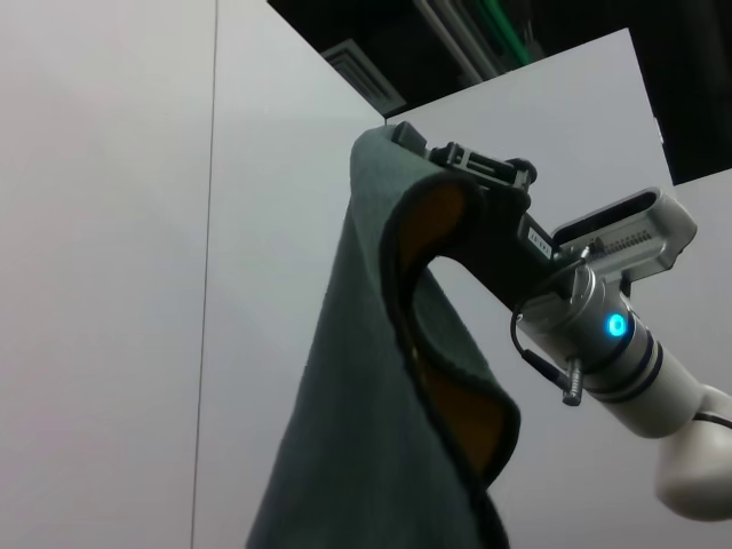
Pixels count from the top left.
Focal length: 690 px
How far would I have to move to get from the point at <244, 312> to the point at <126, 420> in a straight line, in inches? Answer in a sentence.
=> They're about 7.6 in apart.
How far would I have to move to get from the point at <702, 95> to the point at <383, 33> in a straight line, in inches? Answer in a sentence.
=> They're about 71.4 in apart.
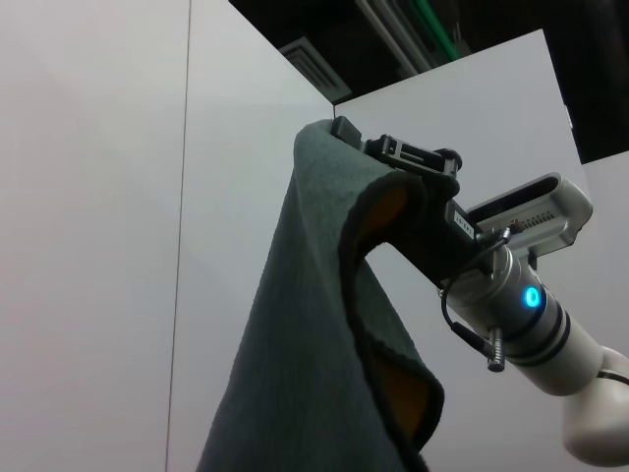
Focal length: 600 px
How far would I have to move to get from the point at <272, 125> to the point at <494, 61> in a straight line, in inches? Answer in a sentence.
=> They're about 15.8 in apart.
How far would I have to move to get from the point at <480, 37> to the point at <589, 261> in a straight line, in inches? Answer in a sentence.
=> They're about 98.9 in apart.
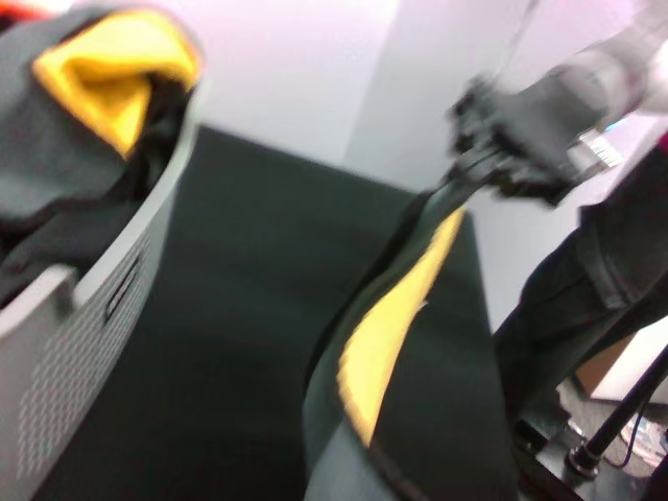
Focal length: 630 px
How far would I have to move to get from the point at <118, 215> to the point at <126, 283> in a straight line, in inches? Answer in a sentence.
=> They're about 2.1 in apart.
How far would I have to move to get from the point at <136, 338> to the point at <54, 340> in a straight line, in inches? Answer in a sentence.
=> They're about 8.8 in apart.
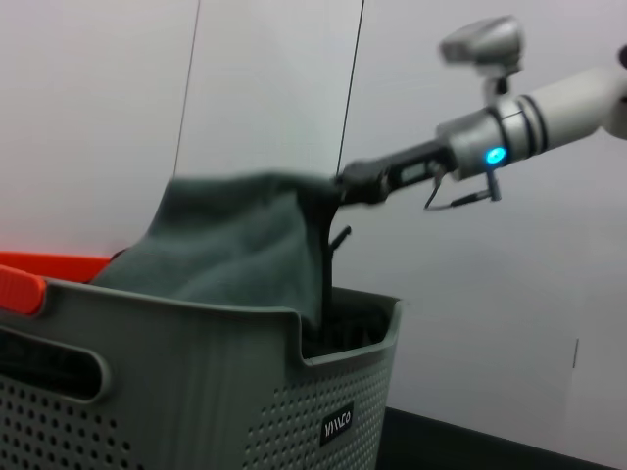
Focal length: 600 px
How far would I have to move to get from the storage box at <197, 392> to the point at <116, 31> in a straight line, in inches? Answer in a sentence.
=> They're about 14.8 in apart.
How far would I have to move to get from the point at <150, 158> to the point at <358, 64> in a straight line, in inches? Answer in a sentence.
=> They're about 19.2 in apart.
